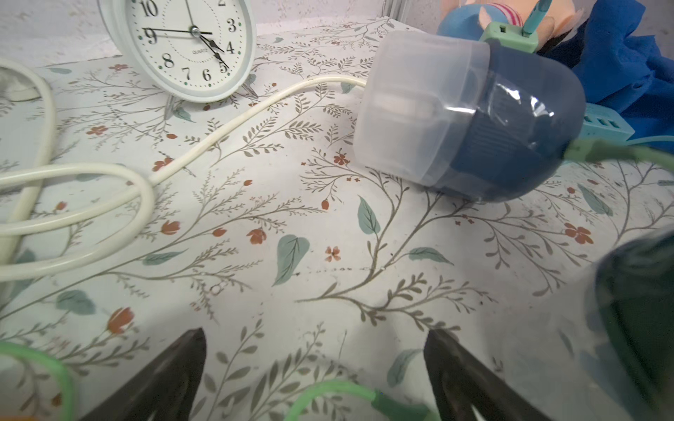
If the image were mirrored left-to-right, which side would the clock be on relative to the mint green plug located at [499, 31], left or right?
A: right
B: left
A

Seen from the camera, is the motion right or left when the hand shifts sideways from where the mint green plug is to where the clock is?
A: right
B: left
B

